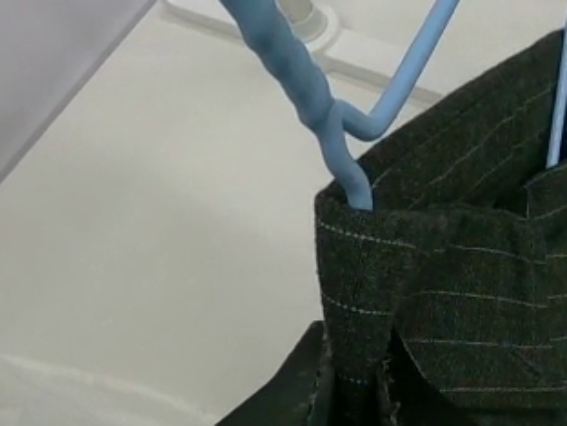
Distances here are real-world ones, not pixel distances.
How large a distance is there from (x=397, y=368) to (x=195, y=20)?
0.625m

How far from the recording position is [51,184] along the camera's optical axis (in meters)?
0.659

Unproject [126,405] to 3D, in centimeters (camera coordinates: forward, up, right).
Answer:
(49.9, -13.4, -10.9)

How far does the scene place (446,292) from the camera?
15.6cm

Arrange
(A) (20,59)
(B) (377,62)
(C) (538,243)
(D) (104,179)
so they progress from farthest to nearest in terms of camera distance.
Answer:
(A) (20,59) > (D) (104,179) > (B) (377,62) > (C) (538,243)

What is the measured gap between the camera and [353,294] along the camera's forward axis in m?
0.112

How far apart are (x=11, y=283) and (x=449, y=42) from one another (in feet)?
1.347

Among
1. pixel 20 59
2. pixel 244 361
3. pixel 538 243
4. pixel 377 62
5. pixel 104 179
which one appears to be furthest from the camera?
pixel 20 59

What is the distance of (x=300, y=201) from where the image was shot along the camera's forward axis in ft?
1.766

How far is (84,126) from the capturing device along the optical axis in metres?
0.683

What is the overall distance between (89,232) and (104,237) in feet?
0.055

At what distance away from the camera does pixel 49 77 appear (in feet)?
2.369

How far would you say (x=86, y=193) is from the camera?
2.078 feet

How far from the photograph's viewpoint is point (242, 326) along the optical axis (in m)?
0.501

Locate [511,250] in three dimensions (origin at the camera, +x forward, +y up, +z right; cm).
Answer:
(17.3, -0.9, 5.7)

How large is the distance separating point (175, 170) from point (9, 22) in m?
0.220

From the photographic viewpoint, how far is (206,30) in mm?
688

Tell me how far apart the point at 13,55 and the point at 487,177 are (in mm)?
609

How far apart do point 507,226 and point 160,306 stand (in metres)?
0.399

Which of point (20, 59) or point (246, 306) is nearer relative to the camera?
point (246, 306)

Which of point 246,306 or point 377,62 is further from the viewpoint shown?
point 377,62

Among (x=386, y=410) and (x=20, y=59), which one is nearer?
(x=386, y=410)

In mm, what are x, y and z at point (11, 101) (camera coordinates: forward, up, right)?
(702, 105, -256)
